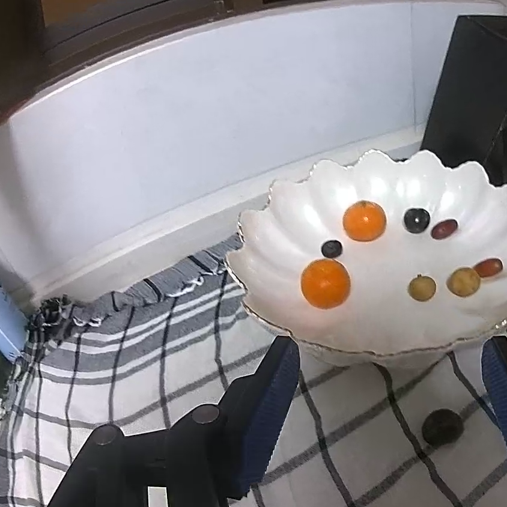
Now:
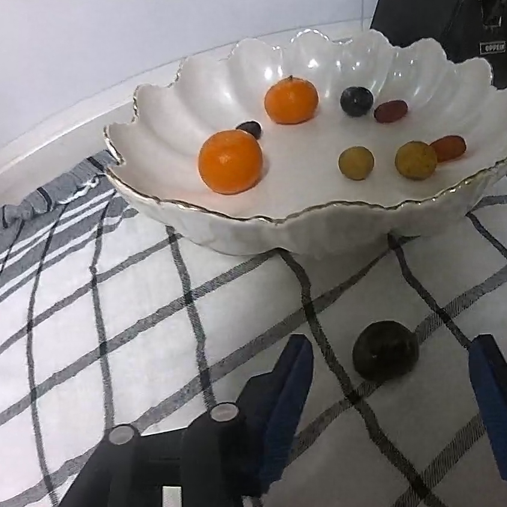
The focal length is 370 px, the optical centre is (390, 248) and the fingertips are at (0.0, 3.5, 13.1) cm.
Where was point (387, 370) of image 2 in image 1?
[443, 439]
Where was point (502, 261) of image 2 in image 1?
out of view
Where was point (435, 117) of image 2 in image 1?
[479, 237]
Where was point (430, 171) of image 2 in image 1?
[475, 290]
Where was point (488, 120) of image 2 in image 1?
out of view
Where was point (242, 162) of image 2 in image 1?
[336, 286]
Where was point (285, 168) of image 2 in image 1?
[364, 284]
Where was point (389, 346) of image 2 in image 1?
[445, 425]
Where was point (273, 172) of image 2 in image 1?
[355, 287]
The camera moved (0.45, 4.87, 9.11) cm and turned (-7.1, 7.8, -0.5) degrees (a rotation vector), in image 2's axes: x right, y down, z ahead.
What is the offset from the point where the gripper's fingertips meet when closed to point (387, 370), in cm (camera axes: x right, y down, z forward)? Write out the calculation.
Same point in image 1: (443, 439)
Lens distortion: too large to triangulate
Depth by eye ~ 14.9 cm
Right of the camera ~ -0.1 cm
Down from the camera ~ 5.1 cm
Offset = (right, down, depth) - fingertips = (-0.1, 5.1, 14.9) - (0.0, 3.5, 13.1) = (-0.1, 1.6, 1.8) cm
If I closed now, would that point be between the fingertips? no
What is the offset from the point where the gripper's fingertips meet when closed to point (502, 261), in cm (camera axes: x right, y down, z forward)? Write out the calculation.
Same point in image 1: out of view, so can't triangulate
Depth by eye ~ 21.0 cm
Right of the camera ~ 6.6 cm
Down from the camera ~ 0.8 cm
Offset = (right, down, depth) - fingertips = (6.6, 0.8, 21.0) - (0.0, 3.5, 13.1) = (6.6, -2.7, 7.9) cm
If I closed now, would that point be between the fingertips? no
